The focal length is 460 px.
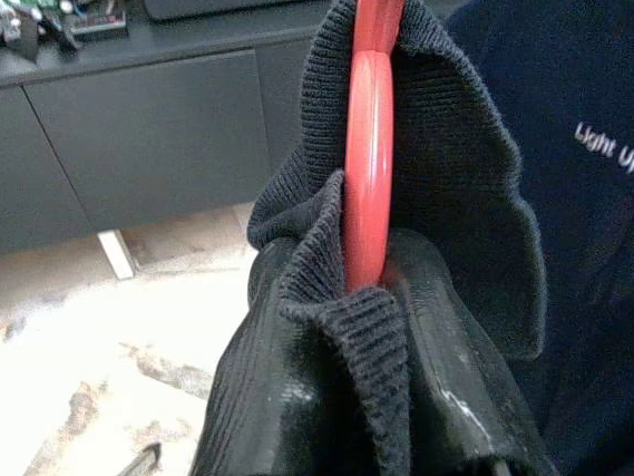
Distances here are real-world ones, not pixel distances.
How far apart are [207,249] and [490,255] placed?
1115 mm

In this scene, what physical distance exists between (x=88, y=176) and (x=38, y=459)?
0.509m

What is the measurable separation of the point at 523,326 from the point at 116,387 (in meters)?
0.939

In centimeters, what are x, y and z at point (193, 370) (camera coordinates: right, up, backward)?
(-24.8, -26.6, -90.7)

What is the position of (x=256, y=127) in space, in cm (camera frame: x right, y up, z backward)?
(-11.5, 21.0, -85.3)

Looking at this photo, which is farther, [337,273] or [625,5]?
[625,5]

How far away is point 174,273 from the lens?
1.109 metres

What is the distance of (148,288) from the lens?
42.47 inches

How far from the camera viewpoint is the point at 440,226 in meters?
0.101

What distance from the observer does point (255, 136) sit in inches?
34.03

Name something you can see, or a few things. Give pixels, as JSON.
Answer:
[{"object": "red hanger", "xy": [369, 173]}]

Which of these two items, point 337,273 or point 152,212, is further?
point 152,212

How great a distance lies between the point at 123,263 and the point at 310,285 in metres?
1.086

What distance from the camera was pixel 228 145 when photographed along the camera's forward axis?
0.860 m

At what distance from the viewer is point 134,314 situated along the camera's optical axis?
1.020m

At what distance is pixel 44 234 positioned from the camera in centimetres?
86.9

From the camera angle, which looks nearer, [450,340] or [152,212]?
[450,340]

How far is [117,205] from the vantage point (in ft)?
2.870
